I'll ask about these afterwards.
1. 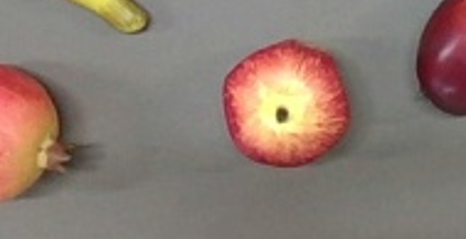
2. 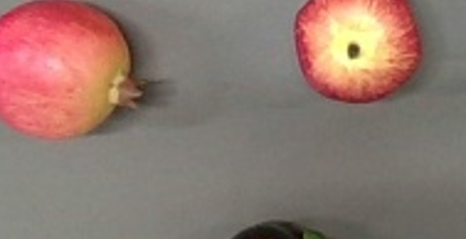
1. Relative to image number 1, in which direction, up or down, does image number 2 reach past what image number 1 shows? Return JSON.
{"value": "down"}
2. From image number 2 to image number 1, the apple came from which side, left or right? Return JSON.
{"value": "right"}
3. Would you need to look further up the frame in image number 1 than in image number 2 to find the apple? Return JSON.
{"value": "no"}
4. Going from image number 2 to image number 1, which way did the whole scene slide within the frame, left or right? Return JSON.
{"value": "left"}
